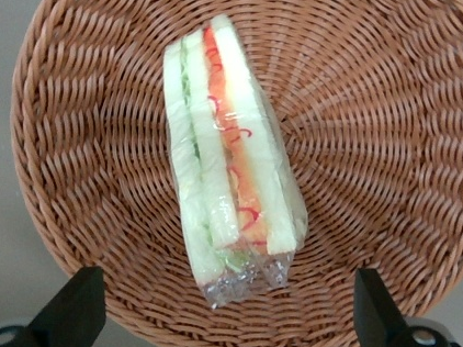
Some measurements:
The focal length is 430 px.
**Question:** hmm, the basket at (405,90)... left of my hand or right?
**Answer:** My answer: right.

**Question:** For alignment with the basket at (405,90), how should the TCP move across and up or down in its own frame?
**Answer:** Go 10.5 centimetres to the right and 6.4 centimetres up.

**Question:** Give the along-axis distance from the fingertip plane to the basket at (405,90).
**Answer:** 12.7 centimetres or so.

